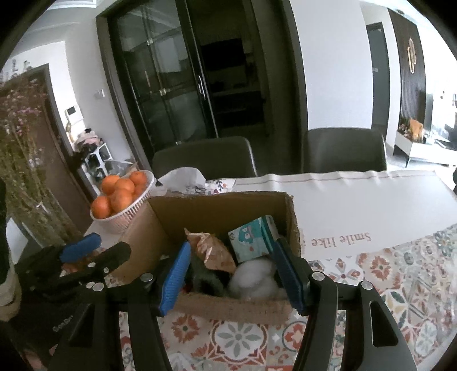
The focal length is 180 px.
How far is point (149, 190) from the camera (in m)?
0.47
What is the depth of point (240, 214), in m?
0.26
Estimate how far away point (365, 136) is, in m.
0.48
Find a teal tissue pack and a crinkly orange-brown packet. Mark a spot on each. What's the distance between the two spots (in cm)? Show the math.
Teal tissue pack: pixel (251, 238), depth ≈ 24.0 cm
Crinkly orange-brown packet: pixel (217, 251), depth ≈ 23.6 cm
Gap across the image ≈ 5.1 cm
Depth gap = 24.0 - 23.6 = 0.4 cm
Straight-line distance = sqrt(gap across the image^2 + depth gap^2) = sqrt(5.1^2 + 0.4^2) = 5.1 cm
